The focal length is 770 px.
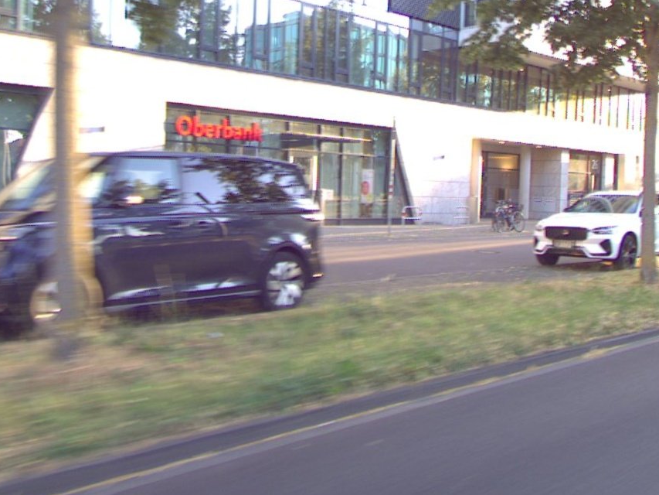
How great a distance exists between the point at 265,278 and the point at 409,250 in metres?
9.39

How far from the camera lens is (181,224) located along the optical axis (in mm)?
8180

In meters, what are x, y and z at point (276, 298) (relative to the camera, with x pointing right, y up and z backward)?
(-0.65, -0.59, -9.29)

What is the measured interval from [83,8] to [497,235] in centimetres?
2071

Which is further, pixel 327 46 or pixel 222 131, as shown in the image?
pixel 327 46

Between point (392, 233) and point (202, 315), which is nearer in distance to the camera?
point (202, 315)

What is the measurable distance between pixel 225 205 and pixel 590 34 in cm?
729

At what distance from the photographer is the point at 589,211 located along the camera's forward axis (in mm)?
16709

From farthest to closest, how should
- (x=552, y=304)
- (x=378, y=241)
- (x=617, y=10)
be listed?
(x=378, y=241) > (x=617, y=10) > (x=552, y=304)

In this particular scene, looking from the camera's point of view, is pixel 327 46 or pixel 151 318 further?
pixel 327 46

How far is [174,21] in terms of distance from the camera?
7.36 metres

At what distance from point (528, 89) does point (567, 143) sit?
4.41 meters

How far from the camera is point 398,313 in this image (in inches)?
336

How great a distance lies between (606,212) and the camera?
17.7 meters

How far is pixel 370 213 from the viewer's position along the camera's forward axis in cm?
3291

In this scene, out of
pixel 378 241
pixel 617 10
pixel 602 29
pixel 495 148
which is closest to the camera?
pixel 602 29

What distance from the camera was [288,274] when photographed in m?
9.58

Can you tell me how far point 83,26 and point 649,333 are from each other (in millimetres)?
6757

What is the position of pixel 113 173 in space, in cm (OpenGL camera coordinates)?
(-269, 88, -930)

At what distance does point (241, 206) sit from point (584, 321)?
154 inches

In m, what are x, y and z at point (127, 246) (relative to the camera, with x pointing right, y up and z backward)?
(-2.07, 0.00, -7.72)

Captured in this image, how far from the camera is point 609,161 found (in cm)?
4143

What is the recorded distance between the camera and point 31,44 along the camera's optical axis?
1796 cm
